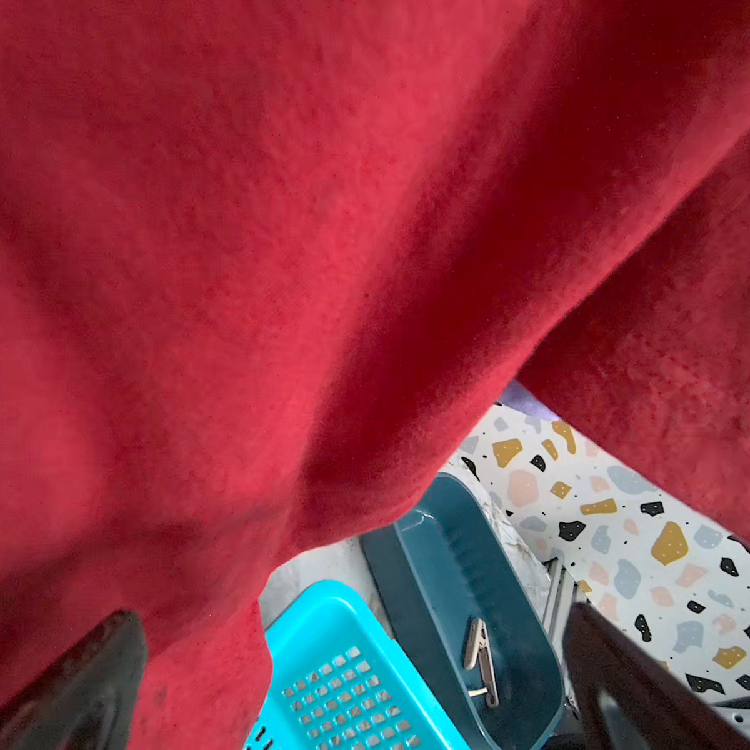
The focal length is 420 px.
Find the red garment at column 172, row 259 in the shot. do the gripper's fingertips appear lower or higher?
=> lower
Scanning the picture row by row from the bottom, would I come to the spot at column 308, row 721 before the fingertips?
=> yes
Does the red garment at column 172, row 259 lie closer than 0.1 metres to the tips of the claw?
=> yes
